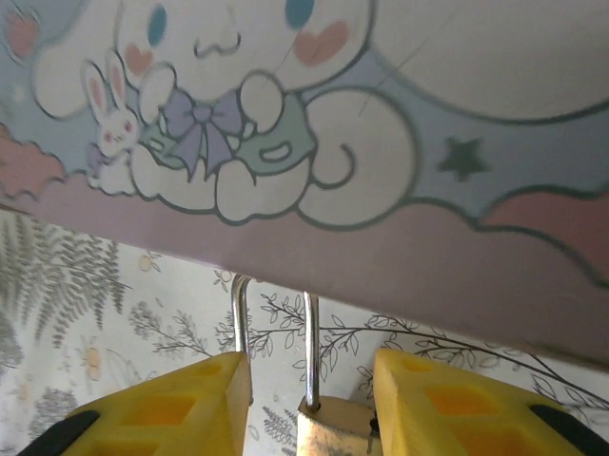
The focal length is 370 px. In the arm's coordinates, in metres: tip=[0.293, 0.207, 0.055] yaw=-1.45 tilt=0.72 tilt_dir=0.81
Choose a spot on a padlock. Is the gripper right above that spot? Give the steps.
Padlock: at (333, 427)
Spot straight below the gripper: (368, 339)
Gap right in the image: about -0.005 m
Gap up in the image: about -0.024 m
Image right, in the arm's axes = (cos(yaw), sin(yaw)) = (cos(-1.45), sin(-1.45)) = (0.121, -0.993)
Image up, in the arm's axes = (-sin(yaw), cos(yaw)) = (0.993, 0.121)
Move = gap right * image right + gap up * image up = -0.005 * (0.121, -0.993) + (-0.024) * (0.993, 0.121) = (-0.024, 0.002) m
Goal = tip + move = (0.293, 0.207) + (-0.024, 0.002) = (0.269, 0.209) m
Distance to move = sqrt((-0.024)^2 + 0.002^2) = 0.024 m
Lined up (within 0.02 m)? 0.024 >= 0.02, so no
